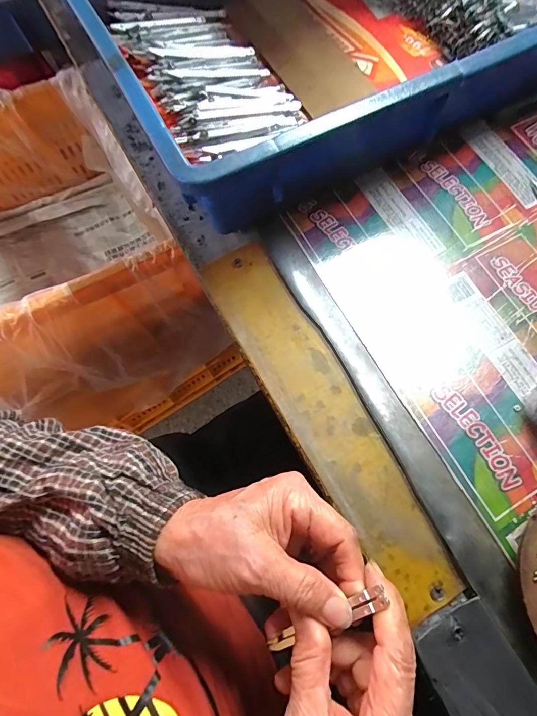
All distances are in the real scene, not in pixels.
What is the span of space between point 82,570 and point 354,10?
56.1 cm

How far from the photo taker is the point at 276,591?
193mm

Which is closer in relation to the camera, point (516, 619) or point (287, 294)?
point (516, 619)

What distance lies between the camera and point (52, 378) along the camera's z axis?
1.933 feet

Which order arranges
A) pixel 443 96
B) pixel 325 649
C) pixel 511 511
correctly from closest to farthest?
1. pixel 325 649
2. pixel 511 511
3. pixel 443 96

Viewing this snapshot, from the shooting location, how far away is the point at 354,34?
0.398 m

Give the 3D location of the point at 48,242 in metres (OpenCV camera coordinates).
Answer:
(-0.369, -0.194, 0.723)

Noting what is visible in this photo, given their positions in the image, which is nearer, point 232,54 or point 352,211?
point 352,211

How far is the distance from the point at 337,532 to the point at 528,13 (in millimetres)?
446

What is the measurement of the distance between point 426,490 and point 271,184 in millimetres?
240

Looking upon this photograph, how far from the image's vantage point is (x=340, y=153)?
29.4 cm

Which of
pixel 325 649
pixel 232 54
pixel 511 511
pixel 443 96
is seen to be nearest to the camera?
pixel 325 649

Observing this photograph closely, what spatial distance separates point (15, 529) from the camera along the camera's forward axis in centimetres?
26.0

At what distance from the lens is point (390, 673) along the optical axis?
16.5 centimetres

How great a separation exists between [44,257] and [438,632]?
30.06 inches

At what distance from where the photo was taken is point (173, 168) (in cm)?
26.6

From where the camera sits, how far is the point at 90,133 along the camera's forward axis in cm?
65.1

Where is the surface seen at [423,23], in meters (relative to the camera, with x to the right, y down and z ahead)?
(0.160, -0.335, 0.392)

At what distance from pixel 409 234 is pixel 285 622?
0.964ft

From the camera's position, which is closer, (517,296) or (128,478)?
(128,478)

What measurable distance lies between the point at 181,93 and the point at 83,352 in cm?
32.4

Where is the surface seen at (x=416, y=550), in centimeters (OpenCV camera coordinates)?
(9.5, 12.2, 22.9)

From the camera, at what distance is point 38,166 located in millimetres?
675
